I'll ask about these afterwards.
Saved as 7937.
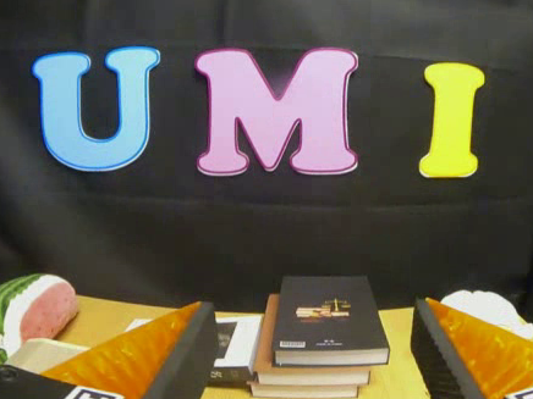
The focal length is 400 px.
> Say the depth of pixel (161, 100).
86.9 centimetres.
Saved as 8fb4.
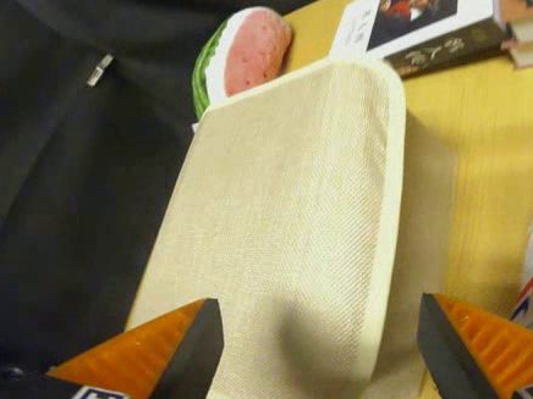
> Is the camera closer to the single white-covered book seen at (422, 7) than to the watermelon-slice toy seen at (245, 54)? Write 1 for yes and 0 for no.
1
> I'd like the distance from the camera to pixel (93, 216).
110.4 centimetres.
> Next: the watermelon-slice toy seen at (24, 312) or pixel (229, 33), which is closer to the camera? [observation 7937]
The watermelon-slice toy seen at (24, 312).
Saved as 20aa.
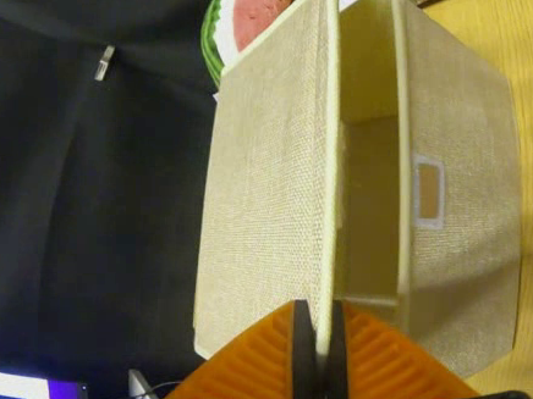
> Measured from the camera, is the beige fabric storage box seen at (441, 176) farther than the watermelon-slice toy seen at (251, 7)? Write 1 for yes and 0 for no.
0
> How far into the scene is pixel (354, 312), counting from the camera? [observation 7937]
61.5 centimetres.
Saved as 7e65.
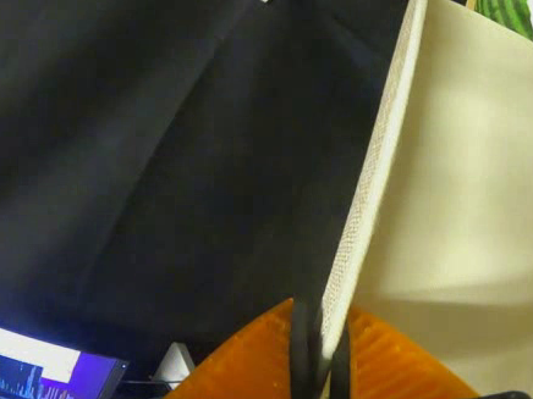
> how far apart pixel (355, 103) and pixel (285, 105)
19.8 centimetres.
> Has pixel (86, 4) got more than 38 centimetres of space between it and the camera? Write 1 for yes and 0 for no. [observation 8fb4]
1
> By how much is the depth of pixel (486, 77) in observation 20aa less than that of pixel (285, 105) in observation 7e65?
67.2 centimetres.
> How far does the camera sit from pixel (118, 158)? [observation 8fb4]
115.9 centimetres.
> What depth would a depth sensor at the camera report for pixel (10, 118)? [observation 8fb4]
95.5 centimetres.
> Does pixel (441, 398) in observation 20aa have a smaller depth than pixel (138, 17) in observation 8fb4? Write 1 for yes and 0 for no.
1
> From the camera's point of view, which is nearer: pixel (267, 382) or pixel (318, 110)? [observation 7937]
Pixel (267, 382).
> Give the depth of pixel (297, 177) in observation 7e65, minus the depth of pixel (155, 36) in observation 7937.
14.1 centimetres.
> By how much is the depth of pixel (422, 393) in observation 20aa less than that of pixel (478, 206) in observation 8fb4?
23.6 centimetres.
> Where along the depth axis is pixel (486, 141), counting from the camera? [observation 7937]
88.5 centimetres.
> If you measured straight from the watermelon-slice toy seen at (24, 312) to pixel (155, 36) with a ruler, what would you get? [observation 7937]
72.4 centimetres.
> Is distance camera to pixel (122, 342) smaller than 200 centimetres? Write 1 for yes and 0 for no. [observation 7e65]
1
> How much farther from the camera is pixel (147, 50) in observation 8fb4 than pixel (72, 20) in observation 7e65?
41.2 centimetres.
